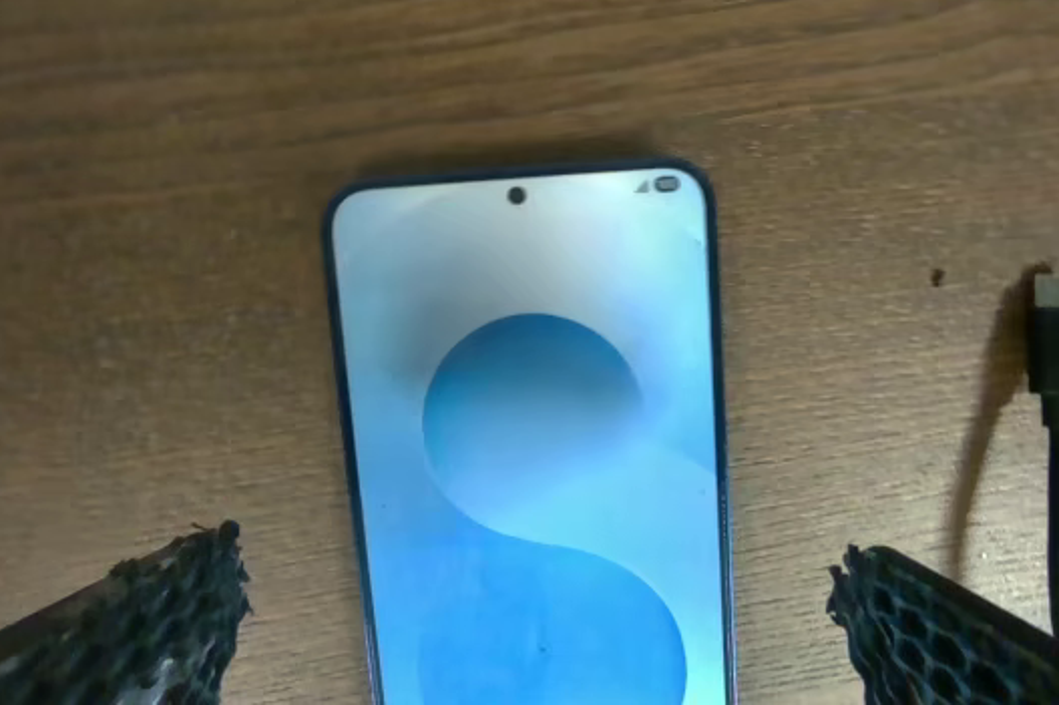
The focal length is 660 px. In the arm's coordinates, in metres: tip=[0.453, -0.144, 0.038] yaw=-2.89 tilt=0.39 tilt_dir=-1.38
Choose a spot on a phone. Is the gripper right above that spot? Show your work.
Phone: pixel (523, 280)
Spot straight below the gripper: (544, 499)
Error right in the picture ≈ -0.005 m
Error up in the picture ≈ 0.044 m
Picture right, in the arm's axes = (cos(yaw), sin(yaw)) = (cos(-2.89), sin(-2.89)) = (-0.969, -0.249)
Picture up, in the arm's axes = (-sin(yaw), cos(yaw)) = (0.249, -0.969)
Move = error right × picture right + error up × picture up = -0.005 × (-0.969, -0.249) + 0.044 × (0.249, -0.969) = (0.016, -0.041) m
Goal = tip + move = (0.453, -0.144) + (0.016, -0.041) = (0.469, -0.185) m
Distance to move = √(0.016² + (-0.041)²) = 0.044 m
Lined up (within 0.02 m)? 0.044 ≥ 0.02, so no
